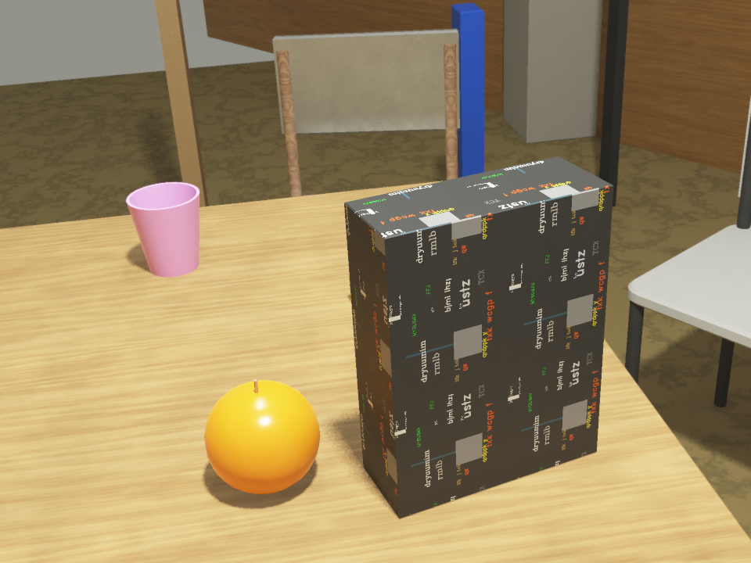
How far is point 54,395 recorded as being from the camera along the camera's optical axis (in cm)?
83.9

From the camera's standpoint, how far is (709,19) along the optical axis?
3.46 m

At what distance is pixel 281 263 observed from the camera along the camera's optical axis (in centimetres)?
104.7

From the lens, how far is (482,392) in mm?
658

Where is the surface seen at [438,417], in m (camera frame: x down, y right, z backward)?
(0.091, 0.042, -0.652)

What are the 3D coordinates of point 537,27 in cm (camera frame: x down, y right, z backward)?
(-98.2, 62.8, -377.1)

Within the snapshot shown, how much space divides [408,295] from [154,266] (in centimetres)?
49.7

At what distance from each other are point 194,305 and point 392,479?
1.232 ft

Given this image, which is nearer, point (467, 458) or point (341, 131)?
point (467, 458)

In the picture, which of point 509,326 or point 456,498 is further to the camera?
point 456,498

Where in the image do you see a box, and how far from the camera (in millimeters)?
(478,328), 634 millimeters

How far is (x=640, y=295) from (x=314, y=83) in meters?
0.90

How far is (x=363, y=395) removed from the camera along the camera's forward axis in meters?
0.69

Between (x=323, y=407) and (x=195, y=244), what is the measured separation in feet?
1.01

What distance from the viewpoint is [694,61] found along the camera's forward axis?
355.7 centimetres

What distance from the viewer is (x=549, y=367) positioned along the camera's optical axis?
2.212ft

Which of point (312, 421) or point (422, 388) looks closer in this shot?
point (422, 388)

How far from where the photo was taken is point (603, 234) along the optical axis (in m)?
0.65
